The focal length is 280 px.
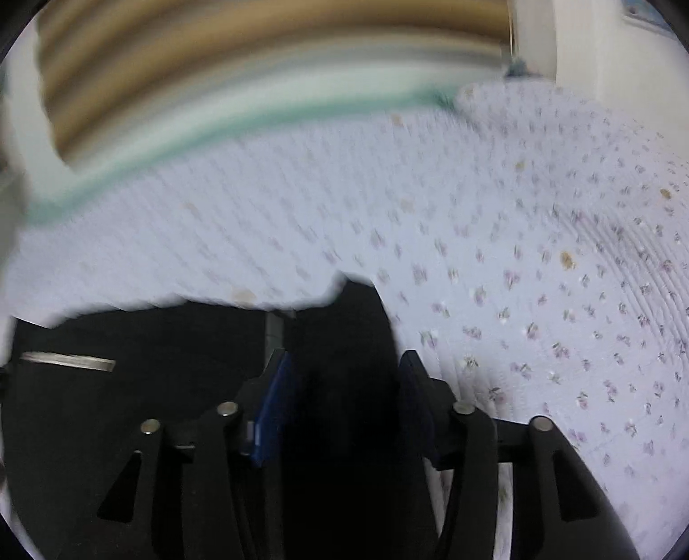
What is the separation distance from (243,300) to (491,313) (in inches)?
7.87

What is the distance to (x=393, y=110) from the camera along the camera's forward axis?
0.48 metres

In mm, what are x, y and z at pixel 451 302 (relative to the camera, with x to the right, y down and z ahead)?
(79, 17, 194)

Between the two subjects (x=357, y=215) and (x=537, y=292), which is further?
(x=357, y=215)

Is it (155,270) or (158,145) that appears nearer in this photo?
(155,270)

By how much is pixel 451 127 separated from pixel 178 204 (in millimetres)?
488

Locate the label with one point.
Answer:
(66, 361)

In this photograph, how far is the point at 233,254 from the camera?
27.2cm

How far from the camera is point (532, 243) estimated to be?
0.22m

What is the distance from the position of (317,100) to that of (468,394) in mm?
650

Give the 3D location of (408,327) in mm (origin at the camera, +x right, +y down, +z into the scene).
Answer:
(45, 33, 187)

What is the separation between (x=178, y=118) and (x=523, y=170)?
2.578ft

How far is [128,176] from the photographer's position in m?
0.51

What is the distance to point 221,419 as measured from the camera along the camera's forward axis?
0.07m

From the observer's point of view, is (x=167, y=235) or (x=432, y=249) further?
(x=167, y=235)

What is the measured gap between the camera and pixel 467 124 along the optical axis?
42.7cm

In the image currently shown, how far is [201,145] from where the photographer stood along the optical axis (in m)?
0.51

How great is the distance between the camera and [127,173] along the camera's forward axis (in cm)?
52.3
